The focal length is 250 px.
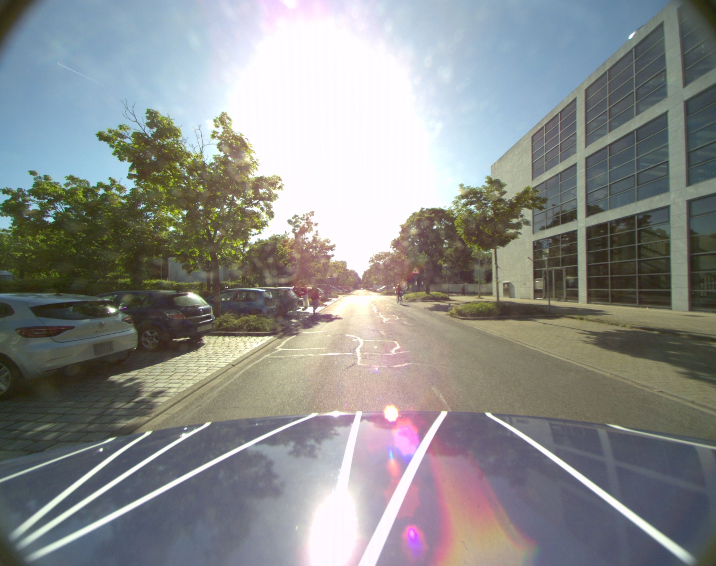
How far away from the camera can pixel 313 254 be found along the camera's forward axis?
816 inches

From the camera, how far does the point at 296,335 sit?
29.7 ft

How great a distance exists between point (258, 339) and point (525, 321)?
10.8 meters

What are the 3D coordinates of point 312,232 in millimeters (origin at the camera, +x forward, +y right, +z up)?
(20098, -3721, 4245)

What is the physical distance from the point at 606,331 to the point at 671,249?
875cm

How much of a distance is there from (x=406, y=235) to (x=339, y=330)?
1618 cm

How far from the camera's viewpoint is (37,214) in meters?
12.2

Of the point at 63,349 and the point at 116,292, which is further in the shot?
the point at 116,292

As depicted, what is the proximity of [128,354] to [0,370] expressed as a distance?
143 cm

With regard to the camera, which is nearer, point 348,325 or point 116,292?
point 348,325

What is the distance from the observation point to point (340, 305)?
71.4 feet

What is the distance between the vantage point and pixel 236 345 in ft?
24.1

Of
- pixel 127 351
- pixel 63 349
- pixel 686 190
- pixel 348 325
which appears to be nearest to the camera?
pixel 63 349

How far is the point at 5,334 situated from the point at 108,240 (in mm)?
13679

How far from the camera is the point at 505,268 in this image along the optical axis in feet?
88.0

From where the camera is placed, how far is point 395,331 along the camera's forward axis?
9.14m

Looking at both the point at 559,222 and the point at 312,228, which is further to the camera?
the point at 559,222

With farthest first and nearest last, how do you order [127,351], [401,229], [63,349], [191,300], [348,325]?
[401,229]
[348,325]
[191,300]
[127,351]
[63,349]

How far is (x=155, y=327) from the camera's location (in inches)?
231

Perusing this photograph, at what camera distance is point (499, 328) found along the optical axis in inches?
381

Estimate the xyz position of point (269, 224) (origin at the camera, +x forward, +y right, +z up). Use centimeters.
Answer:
(778, -277, 190)

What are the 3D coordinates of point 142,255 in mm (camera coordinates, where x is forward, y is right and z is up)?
(15743, -13575, 1887)

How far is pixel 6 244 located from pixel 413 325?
118 ft
